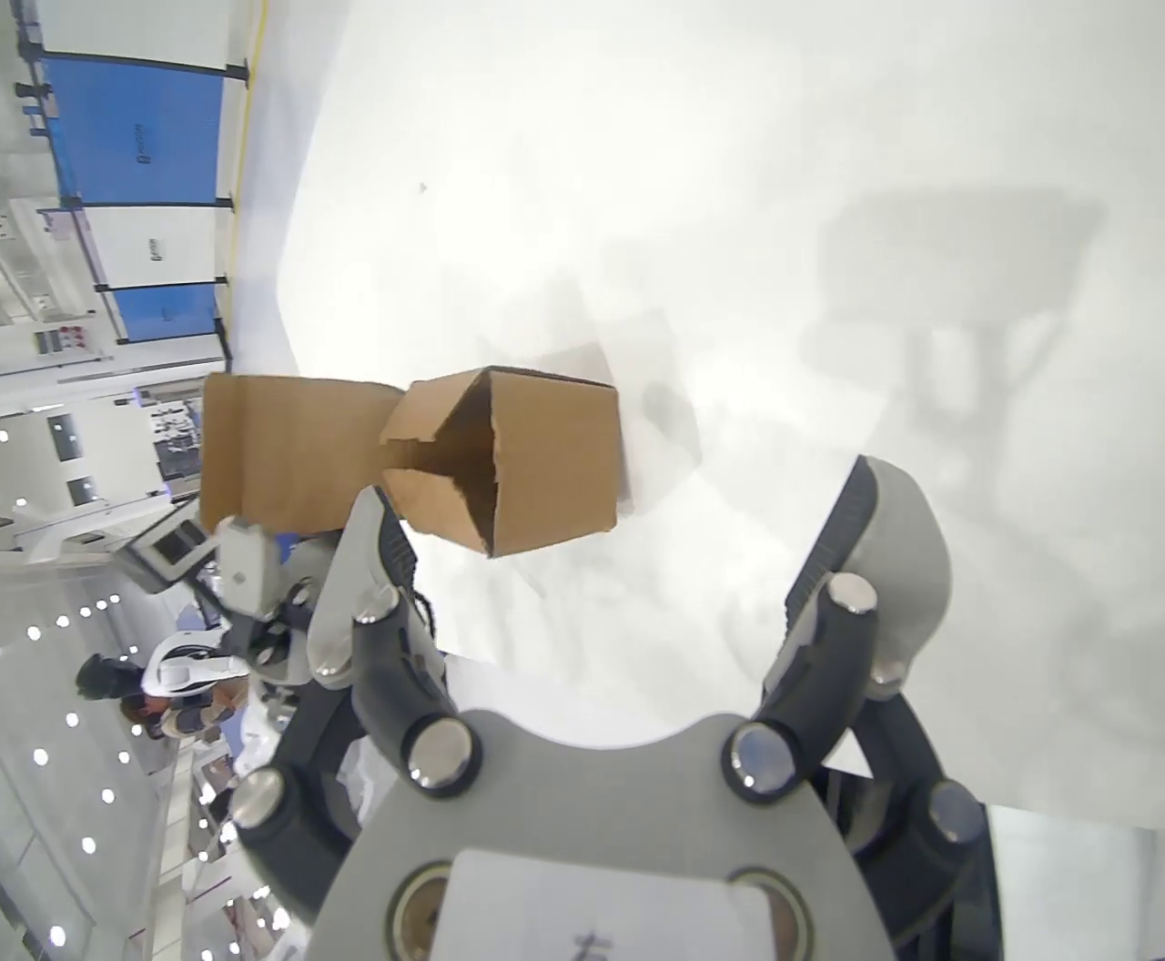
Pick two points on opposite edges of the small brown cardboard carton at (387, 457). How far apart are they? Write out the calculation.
Real span: about 19.6 cm
Edges: (203, 450), (618, 466)
Apparent span = sqrt((618 - 203)^2 + (466 - 450)^2) = 415 px
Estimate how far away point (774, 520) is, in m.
0.198
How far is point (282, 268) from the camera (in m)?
0.616
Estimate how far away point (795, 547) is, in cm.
19.4
